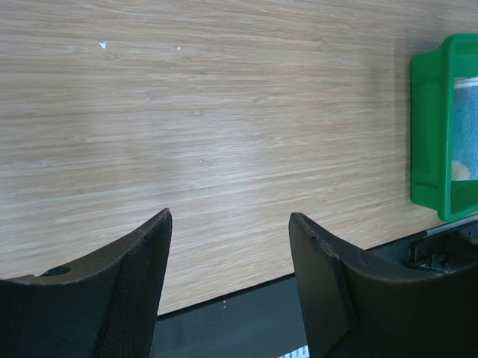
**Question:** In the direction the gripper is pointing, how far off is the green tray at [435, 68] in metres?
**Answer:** About 0.27 m.

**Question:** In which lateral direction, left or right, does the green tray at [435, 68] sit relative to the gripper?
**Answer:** Right.

